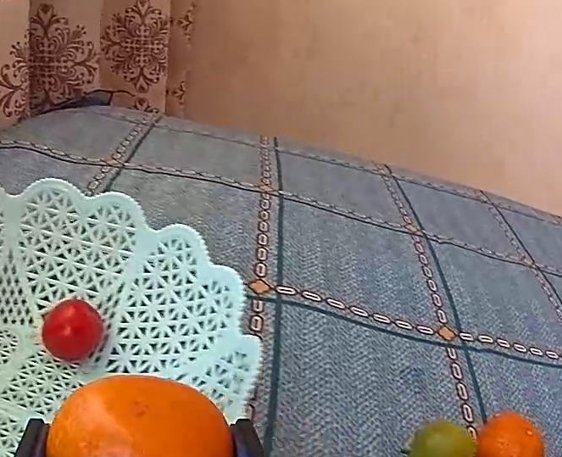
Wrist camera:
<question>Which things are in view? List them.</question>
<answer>Lattice basket, red fruit, orange fruits, green fruit, checked cloth, curtain, wall, gripper fingers</answer>
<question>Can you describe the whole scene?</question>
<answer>A blue-grey cloth with a chain-like check pattern covers the surface, and a pale mint openwork basket with a scalloped rim sits on the left with a round red item inside. An orange fruit is held between dark gripper fingers at the bottom, while a green and an orange fruit lie at the lower right. Behind are a plain beige wall and a curtain with brown ornate motifs.</answer>
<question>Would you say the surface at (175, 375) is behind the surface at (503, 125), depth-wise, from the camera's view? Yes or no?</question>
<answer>no</answer>
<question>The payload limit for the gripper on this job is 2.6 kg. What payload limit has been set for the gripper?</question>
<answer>2.6 kg</answer>
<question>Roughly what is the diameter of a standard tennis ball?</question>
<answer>About 6.7 cm</answer>
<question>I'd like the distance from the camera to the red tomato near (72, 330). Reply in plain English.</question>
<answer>About 21.6 centimetres from the camera.</answer>
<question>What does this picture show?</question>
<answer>A gripper holds an orange fruit beside a pale mint lattice basket with a small red fruit in it, on a surface covered with checked blue-grey cloth.</answer>
